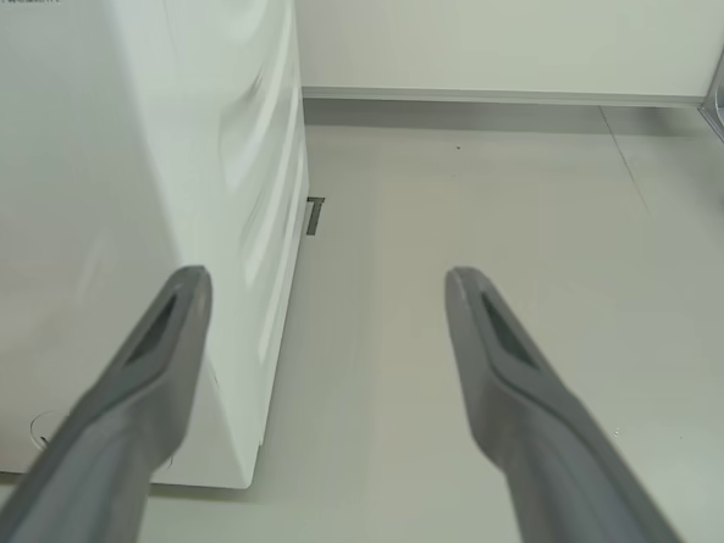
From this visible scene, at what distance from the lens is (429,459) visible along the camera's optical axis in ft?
1.804

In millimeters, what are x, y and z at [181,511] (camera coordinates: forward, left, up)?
(502, 157, -205)

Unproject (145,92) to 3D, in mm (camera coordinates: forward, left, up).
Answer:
(261, 98, 82)

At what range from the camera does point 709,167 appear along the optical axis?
90.5 cm

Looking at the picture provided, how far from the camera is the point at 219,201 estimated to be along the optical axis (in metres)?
0.383

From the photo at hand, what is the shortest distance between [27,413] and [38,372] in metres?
0.057

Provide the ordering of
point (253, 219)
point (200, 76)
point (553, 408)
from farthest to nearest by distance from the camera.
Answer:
1. point (253, 219)
2. point (200, 76)
3. point (553, 408)

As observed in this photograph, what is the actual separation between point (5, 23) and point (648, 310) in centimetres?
66.9

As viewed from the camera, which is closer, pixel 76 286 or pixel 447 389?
pixel 76 286

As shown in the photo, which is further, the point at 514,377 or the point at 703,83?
the point at 703,83

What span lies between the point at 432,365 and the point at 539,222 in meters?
0.287

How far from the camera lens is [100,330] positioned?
353 mm

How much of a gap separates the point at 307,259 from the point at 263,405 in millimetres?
260

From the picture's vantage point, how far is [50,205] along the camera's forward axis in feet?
0.952

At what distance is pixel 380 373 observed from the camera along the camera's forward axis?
620 mm

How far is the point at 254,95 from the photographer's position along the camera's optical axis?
49.7 cm

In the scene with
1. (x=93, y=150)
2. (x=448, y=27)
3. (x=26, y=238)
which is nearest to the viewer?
(x=93, y=150)

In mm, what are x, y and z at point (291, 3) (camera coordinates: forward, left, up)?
(683, 85, 311)

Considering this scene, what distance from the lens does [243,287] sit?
0.458 metres

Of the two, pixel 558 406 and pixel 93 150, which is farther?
pixel 93 150

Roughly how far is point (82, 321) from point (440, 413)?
1.170 feet

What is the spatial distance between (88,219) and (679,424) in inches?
21.56

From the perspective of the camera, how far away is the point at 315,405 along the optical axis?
59.0 cm
